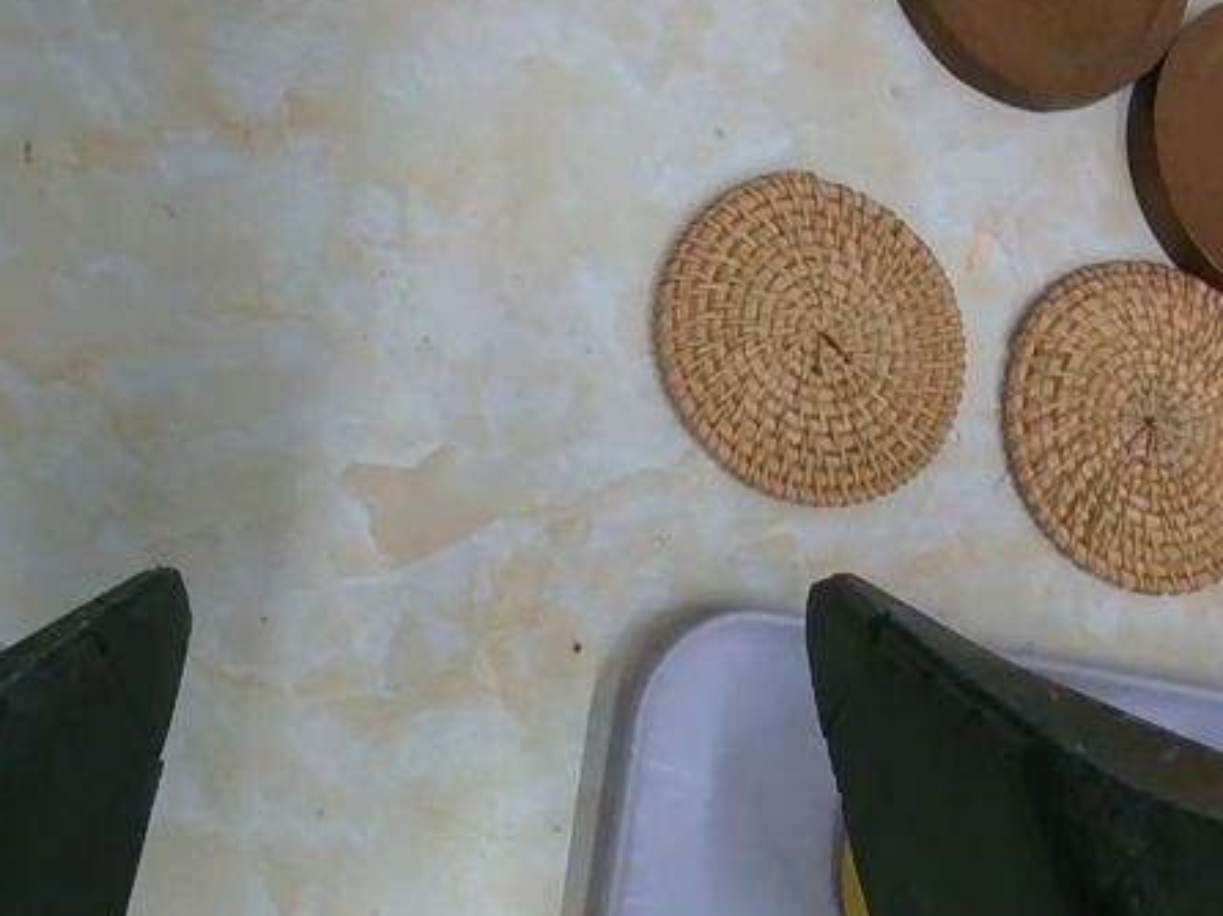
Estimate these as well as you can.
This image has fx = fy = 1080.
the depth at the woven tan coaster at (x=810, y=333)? 31 cm.
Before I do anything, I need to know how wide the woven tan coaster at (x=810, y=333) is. 10 cm.
